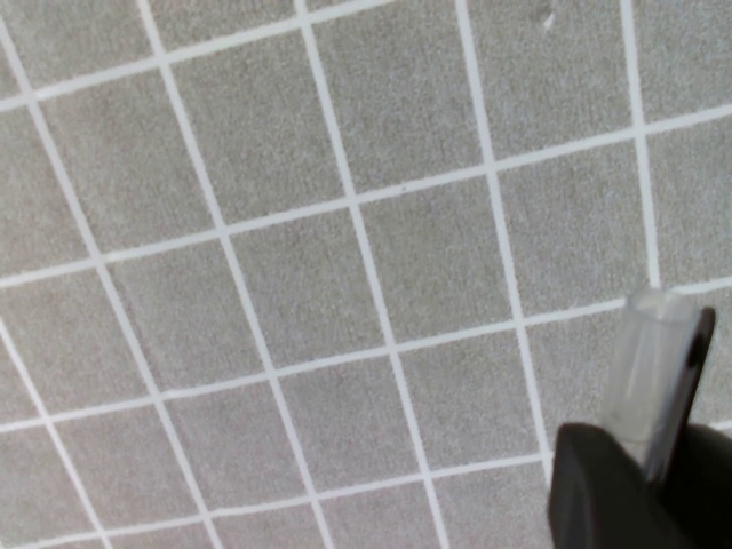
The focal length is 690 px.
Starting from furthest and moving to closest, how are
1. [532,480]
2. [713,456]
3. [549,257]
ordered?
[532,480]
[549,257]
[713,456]

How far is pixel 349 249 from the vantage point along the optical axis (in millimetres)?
193

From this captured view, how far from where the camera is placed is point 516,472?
22.0 centimetres

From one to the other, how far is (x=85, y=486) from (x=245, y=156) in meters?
0.126

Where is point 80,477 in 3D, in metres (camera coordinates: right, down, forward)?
(-0.092, 0.061, 0.228)

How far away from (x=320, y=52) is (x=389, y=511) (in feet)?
0.473

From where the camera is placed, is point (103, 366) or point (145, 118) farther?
point (103, 366)

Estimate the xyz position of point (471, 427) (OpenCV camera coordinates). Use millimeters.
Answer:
(33, 42, 213)

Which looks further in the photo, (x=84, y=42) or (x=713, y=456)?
(x=84, y=42)

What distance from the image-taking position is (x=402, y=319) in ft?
0.658

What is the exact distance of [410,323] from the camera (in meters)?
0.201

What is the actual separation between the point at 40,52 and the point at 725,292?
0.190 meters

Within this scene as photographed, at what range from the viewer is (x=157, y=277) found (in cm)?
19.8

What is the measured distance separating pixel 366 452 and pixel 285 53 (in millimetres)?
121

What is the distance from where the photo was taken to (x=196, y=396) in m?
0.214

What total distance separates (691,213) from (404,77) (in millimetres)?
83

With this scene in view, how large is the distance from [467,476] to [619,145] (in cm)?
11.0

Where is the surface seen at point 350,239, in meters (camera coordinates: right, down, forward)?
(-0.004, -0.014, 0.191)

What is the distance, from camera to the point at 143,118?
18.0 cm

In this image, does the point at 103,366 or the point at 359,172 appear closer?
the point at 359,172

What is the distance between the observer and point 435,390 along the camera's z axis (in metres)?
0.209

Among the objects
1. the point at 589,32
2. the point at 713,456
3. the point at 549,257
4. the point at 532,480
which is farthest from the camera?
the point at 532,480

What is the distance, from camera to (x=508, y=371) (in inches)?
8.08
